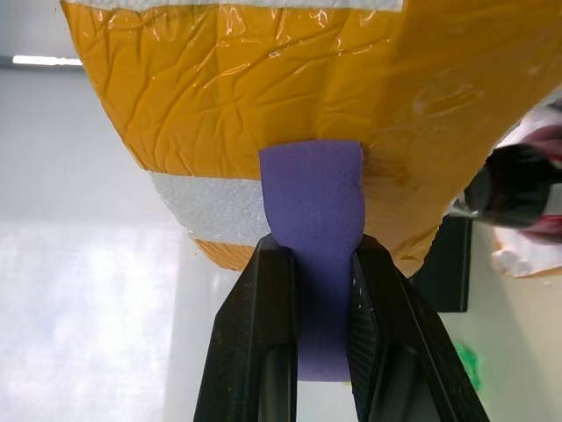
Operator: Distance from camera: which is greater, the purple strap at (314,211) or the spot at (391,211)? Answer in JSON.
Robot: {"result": "spot at (391,211)"}
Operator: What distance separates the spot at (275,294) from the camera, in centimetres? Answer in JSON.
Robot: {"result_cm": 6.7}
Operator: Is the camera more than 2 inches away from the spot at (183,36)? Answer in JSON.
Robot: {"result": true}
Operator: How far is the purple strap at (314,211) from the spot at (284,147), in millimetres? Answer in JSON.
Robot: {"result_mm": 16}
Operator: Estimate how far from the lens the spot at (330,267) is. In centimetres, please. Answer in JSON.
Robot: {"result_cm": 8.0}
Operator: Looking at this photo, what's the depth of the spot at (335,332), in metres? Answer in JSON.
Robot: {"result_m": 0.084}
